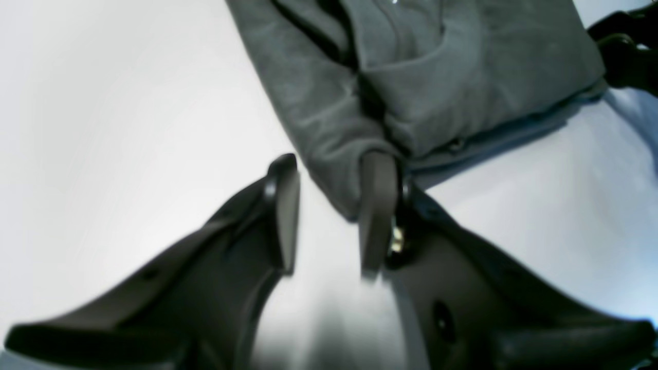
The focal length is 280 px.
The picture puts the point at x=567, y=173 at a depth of 15.8 centimeters.
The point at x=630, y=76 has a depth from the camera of 15.2 centimeters.
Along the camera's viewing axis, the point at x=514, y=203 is 14.7 centimeters out.
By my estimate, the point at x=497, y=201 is 14.5 centimeters from the camera.
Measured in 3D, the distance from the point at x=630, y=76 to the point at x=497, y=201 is 10.6 centimeters.
